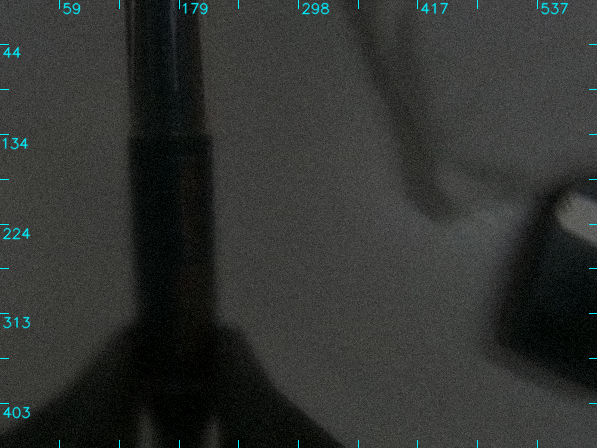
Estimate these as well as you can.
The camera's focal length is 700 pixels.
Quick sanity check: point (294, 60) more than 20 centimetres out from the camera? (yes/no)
yes
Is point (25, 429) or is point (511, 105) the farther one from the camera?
point (511, 105)
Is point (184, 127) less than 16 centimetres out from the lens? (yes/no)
yes
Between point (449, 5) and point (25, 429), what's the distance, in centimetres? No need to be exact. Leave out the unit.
20
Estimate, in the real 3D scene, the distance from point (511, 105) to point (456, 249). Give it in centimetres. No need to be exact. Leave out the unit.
5
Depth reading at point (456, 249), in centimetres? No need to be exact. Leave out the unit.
25
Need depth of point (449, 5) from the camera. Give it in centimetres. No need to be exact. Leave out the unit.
24
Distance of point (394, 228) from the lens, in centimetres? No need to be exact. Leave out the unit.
25
